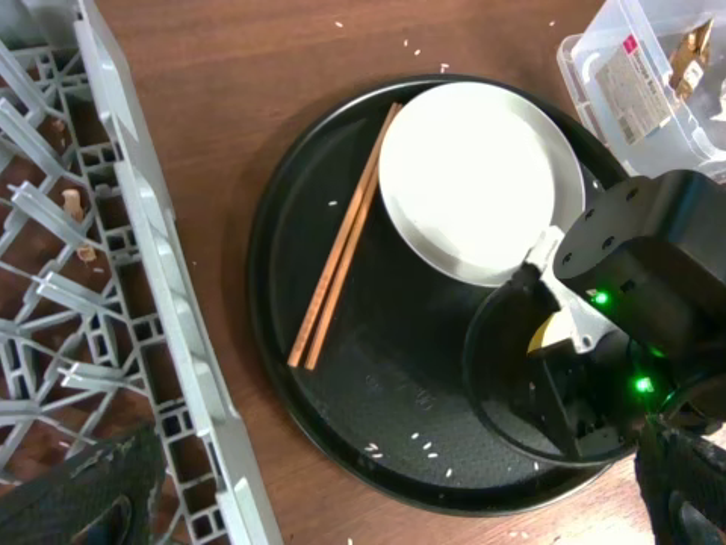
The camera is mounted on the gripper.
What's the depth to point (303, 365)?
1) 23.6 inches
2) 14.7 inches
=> 2
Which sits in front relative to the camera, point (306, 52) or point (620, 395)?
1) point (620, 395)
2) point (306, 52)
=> 1
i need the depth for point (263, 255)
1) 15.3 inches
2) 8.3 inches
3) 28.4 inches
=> 1
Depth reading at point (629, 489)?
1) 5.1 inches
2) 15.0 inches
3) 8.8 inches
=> 2
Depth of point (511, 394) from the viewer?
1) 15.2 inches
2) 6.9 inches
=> 1
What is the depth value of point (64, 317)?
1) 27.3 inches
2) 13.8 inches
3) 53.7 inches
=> 2
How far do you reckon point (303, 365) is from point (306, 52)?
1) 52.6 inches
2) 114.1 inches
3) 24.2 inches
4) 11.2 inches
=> 4
